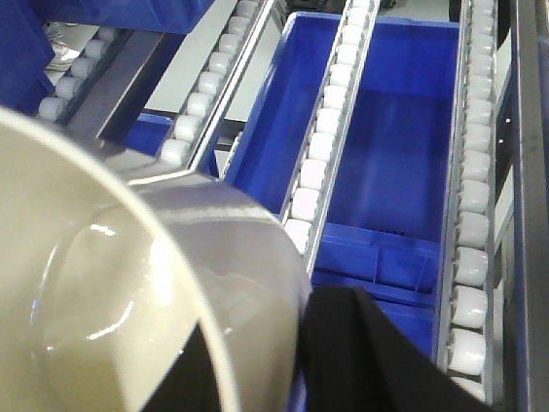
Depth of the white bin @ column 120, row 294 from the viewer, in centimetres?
16.3 centimetres.
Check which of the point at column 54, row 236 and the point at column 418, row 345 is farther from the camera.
The point at column 418, row 345.
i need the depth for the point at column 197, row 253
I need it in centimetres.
7.8 centimetres.
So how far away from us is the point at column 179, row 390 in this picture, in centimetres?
7.6 centimetres.
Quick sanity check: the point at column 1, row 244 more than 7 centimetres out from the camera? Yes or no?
Yes.
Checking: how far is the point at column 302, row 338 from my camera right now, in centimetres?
10.3 centimetres.
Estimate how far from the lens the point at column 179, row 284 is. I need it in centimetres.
15.4 centimetres.
